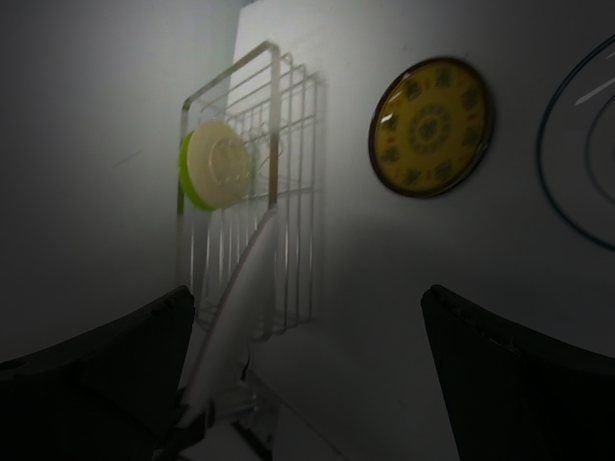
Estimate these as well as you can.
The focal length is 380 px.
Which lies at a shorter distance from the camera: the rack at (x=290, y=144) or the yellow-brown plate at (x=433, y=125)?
The nearer to the camera, of the rack at (x=290, y=144) and the yellow-brown plate at (x=433, y=125), is the yellow-brown plate.

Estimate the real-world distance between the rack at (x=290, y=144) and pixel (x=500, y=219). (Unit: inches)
Straight-line distance, the rack at (x=290, y=144) to pixel (x=500, y=219): 14.2 inches.

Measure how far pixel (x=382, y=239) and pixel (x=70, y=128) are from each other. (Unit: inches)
The distance from pixel (x=382, y=239) to pixel (x=70, y=128) is 25.3 inches.

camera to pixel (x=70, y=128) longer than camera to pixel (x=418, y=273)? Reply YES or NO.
YES

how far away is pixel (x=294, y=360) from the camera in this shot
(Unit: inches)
The range from the camera to pixel (x=294, y=360) is 23.3 inches.

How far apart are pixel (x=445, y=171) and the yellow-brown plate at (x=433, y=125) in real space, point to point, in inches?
Taking depth into account, pixel (x=445, y=171) and the yellow-brown plate at (x=433, y=125) are 2.2 inches apart.

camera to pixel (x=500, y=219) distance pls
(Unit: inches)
In this image, the depth of pixel (x=500, y=219) is roughly 14.1 inches.

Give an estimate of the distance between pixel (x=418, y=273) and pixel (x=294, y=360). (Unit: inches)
The vector from pixel (x=418, y=273) to pixel (x=294, y=360) has a length of 10.5 inches.

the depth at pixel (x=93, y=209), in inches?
The camera sees pixel (x=93, y=209) at a depth of 30.7 inches.

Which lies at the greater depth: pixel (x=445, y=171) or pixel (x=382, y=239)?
Of pixel (x=445, y=171) and pixel (x=382, y=239), the more remote from the camera is pixel (x=382, y=239).

